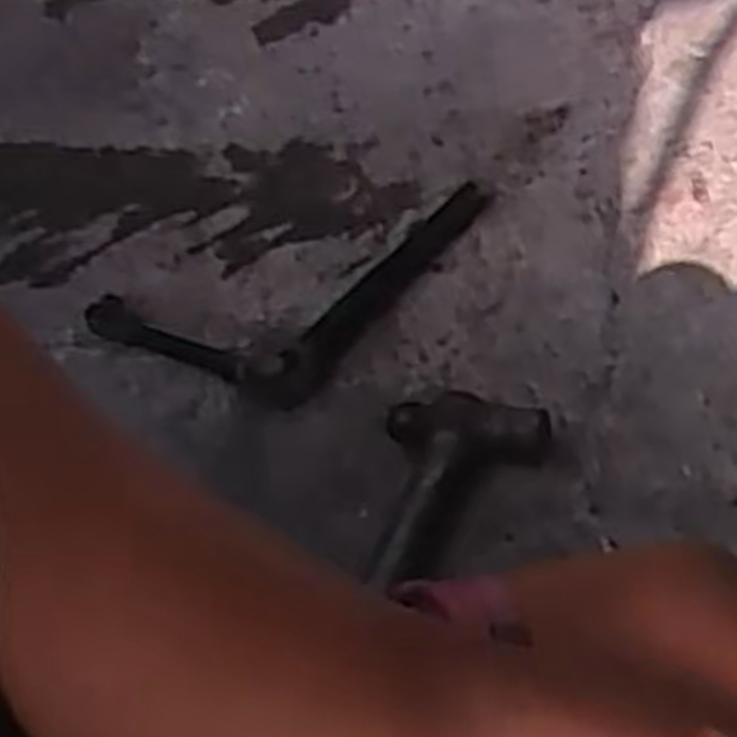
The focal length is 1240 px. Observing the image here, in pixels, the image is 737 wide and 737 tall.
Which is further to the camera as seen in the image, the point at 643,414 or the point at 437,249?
the point at 437,249

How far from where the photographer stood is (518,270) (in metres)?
1.027

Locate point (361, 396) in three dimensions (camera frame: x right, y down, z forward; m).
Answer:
(-0.005, 0.020, 0.977)

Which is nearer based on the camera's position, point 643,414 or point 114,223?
point 643,414

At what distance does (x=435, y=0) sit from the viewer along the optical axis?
50.53 inches

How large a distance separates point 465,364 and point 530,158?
0.240 meters

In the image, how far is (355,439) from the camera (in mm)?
964

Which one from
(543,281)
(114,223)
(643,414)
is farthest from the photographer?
(114,223)

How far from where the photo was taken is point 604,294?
98.6 centimetres

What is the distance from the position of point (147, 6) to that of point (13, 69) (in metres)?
0.154

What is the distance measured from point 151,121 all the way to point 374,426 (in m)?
0.450

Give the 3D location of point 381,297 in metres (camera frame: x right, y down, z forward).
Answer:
(0.011, -0.058, 1.029)

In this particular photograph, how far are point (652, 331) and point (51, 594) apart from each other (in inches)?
27.83

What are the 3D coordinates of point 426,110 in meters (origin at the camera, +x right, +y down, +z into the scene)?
(0.053, -0.247, 1.178)

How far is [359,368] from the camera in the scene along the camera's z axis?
38.85 inches

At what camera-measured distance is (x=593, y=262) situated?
1004 millimetres

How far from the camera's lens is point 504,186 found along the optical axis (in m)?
1.098

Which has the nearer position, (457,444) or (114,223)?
(457,444)

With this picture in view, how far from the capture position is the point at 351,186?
1135 mm

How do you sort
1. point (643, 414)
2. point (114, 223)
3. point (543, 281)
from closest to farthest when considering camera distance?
1. point (643, 414)
2. point (543, 281)
3. point (114, 223)

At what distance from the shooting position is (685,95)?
1.065 m

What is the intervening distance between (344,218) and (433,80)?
19.2cm

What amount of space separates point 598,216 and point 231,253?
1.051ft
